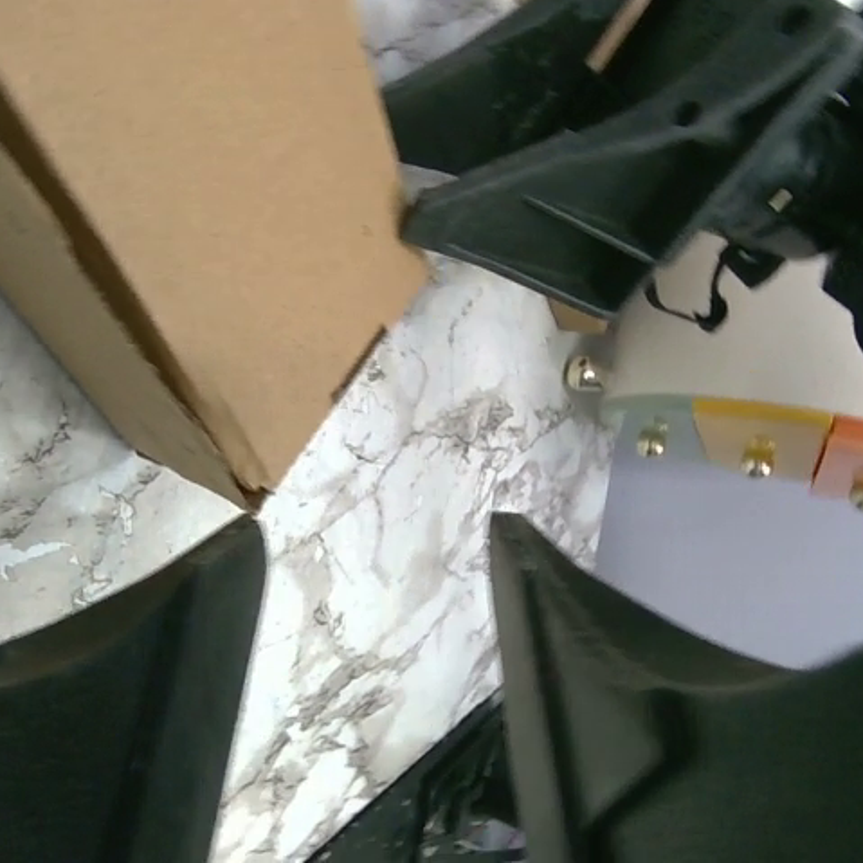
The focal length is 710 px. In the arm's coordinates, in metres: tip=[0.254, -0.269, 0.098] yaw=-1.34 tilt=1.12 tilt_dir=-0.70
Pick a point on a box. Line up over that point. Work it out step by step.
Box: pixel (170, 177)
Going straight down, the gripper lands at: (222, 488)
Error right in the picture ≈ -0.018 m
Error up in the picture ≈ 0.070 m
Picture right, in the arm's axes = (cos(yaw), sin(yaw)) = (cos(-1.34), sin(-1.34)) = (0.229, -0.973)
Picture up, in the arm's axes = (-sin(yaw), cos(yaw)) = (0.973, 0.229)
Move = error right * picture right + error up * picture up = -0.018 * (0.229, -0.973) + 0.070 * (0.973, 0.229) = (0.064, 0.034) m
New position = tip + move = (0.254, -0.269) + (0.064, 0.034) = (0.318, -0.235) m
Distance to move = sqrt(0.064^2 + 0.034^2) = 0.072 m
Lined up before the move (within 0.02 m)? 0.072 >= 0.02, so no
